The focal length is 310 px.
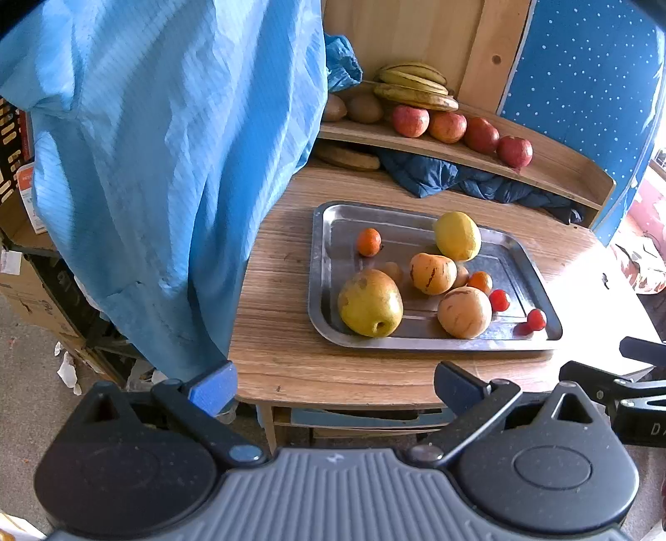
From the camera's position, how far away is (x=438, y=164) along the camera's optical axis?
0.441 metres

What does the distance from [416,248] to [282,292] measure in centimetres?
17.1

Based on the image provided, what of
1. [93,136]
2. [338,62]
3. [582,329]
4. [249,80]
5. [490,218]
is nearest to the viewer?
[93,136]

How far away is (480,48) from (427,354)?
0.524 meters

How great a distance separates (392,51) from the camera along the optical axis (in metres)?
0.404

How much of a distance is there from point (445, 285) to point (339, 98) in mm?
336

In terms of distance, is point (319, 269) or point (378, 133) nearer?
point (319, 269)

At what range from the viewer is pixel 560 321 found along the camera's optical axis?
299mm

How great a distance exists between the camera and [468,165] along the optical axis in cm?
45.1

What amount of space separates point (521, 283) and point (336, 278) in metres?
0.247

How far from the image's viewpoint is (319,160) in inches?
18.68

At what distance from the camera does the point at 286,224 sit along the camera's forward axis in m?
0.350

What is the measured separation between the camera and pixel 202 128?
21.0 centimetres

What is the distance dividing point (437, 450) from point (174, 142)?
0.264 metres

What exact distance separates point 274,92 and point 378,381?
0.295m

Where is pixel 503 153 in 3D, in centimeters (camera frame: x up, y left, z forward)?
(23.9, -29.5, 45.2)

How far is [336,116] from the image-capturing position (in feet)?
1.382

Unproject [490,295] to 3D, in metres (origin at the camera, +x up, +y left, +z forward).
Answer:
(-0.008, -0.168, 0.307)

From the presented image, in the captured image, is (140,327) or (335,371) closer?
(335,371)

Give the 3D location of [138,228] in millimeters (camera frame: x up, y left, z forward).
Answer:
(58, 192, 249)

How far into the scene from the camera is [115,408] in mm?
66

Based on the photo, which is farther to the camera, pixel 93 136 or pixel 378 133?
pixel 378 133

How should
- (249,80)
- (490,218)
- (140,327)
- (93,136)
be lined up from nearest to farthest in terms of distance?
(93,136)
(249,80)
(140,327)
(490,218)
